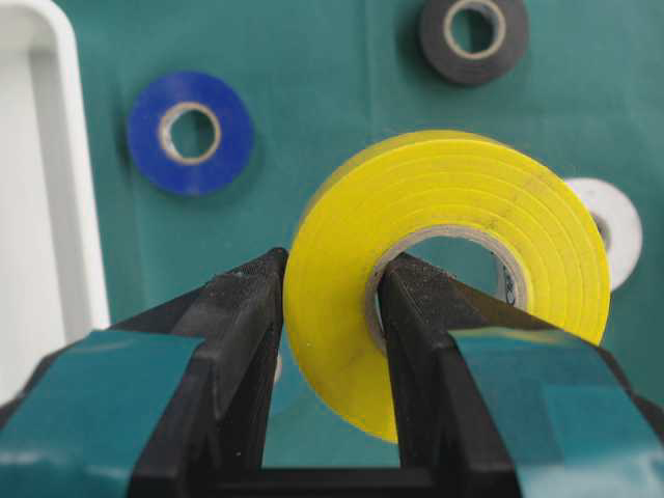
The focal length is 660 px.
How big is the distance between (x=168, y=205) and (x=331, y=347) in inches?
11.88

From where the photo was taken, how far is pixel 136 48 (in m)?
0.421

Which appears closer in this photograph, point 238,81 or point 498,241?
point 498,241

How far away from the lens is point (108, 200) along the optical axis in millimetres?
428

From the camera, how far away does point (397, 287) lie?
0.134m

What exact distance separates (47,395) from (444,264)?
14.72 inches

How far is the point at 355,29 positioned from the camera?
16.66 inches

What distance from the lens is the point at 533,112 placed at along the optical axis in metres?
0.430

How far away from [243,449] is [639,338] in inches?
15.69

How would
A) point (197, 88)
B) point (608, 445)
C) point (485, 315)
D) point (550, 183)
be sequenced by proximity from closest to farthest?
point (608, 445)
point (485, 315)
point (550, 183)
point (197, 88)

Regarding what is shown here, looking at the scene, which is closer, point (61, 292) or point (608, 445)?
point (608, 445)

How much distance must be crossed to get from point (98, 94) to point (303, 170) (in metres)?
0.140

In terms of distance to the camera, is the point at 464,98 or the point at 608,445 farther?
the point at 464,98

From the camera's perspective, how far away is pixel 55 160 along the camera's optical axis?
1.390 ft

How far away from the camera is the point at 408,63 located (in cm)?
42.6

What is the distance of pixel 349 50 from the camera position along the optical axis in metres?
0.424

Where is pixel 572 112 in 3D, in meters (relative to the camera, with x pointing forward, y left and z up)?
(0.431, -0.163, 0.086)

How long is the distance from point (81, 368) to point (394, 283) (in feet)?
0.224

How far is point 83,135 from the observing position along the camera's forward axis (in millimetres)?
385

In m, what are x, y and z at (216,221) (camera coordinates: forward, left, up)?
(0.431, 0.070, 0.014)

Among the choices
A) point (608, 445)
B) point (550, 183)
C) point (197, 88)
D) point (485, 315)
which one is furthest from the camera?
point (197, 88)

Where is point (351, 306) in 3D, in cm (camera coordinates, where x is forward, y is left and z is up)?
(14.7, -0.6, -1.4)

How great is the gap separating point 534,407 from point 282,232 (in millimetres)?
357
